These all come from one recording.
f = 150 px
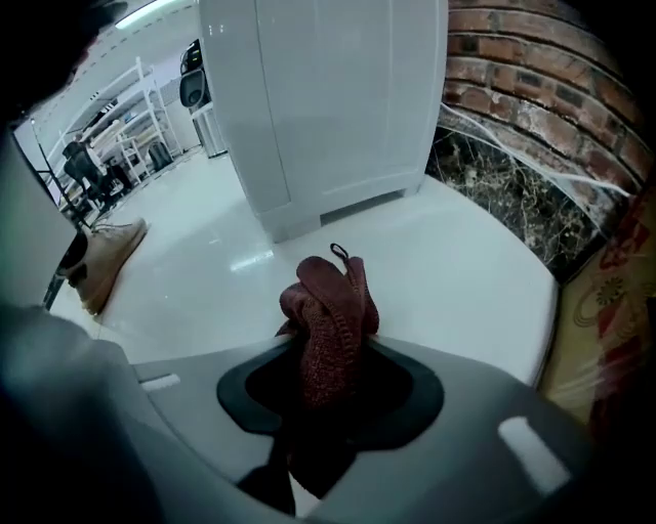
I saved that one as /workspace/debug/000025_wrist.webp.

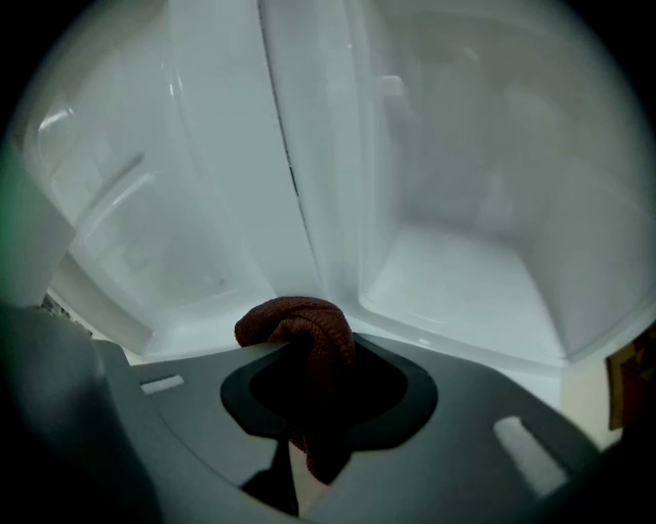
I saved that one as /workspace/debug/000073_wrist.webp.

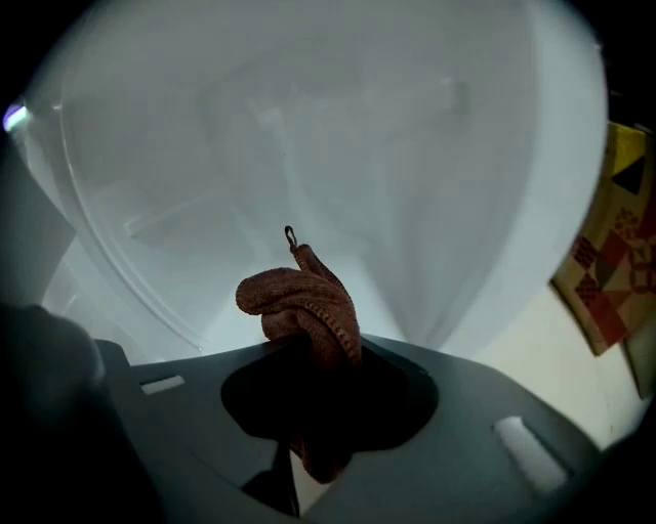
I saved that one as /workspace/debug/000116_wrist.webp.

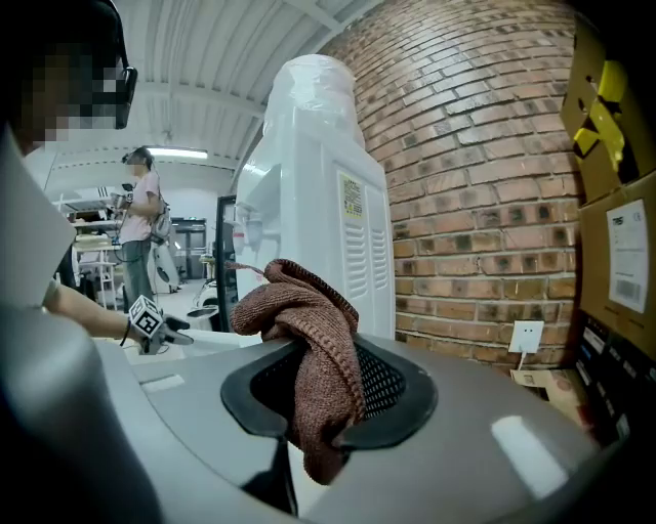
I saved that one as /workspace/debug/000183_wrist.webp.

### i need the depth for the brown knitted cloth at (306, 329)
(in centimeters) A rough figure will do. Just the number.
9

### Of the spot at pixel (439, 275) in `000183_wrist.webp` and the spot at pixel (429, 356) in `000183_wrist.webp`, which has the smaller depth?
spot at pixel (429, 356) in `000183_wrist.webp`

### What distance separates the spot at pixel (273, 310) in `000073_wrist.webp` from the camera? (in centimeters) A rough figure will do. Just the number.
10

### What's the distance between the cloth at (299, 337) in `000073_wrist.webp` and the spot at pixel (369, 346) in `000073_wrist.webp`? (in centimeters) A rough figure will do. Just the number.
4

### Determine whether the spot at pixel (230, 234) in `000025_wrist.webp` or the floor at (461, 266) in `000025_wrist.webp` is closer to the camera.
floor at (461, 266) in `000025_wrist.webp`

